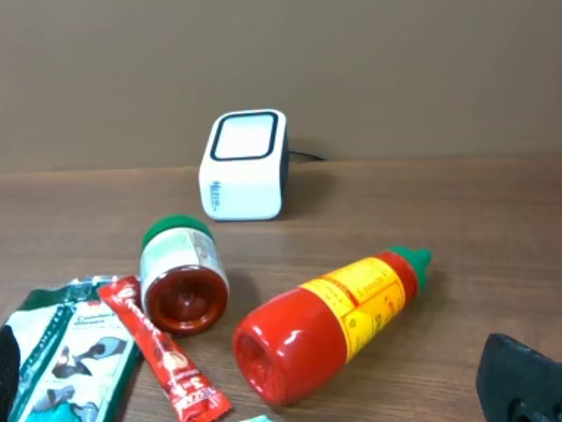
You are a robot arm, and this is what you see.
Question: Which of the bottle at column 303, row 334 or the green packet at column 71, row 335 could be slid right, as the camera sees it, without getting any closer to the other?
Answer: the bottle

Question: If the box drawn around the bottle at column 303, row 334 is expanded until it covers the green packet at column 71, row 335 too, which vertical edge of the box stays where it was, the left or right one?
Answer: right

